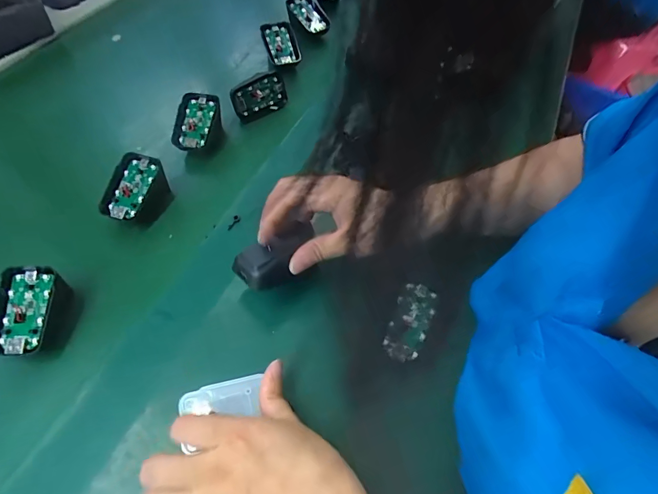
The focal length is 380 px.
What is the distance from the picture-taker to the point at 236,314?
33.9cm

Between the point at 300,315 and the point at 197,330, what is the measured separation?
0.289 ft

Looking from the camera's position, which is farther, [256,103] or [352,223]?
[256,103]

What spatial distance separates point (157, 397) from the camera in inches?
12.05

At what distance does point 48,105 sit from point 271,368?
0.588m

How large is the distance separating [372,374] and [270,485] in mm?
132

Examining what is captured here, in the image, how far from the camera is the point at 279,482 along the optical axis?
219 mm

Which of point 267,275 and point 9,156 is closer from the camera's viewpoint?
point 267,275

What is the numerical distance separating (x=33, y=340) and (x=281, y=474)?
0.231 meters

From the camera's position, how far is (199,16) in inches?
29.73

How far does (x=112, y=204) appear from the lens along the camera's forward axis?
381mm

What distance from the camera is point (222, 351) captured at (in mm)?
325

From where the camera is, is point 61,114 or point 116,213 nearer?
point 116,213

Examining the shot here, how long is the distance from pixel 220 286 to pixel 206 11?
2.180ft

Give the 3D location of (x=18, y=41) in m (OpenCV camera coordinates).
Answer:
(-0.413, -0.273, 0.517)

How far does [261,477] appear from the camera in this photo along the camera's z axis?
0.722 ft

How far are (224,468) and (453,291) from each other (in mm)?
211

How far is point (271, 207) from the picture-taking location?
0.312 metres

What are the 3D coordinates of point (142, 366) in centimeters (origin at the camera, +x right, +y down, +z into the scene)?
(-14.9, 9.5, 31.1)

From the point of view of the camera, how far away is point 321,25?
574 millimetres

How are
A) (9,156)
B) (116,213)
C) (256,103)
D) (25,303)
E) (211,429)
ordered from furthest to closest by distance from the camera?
(9,156) → (256,103) → (116,213) → (25,303) → (211,429)

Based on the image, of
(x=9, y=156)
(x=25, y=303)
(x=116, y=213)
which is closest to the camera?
(x=25, y=303)

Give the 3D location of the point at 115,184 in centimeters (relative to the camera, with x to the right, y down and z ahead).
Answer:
(-21.0, -6.2, 38.1)
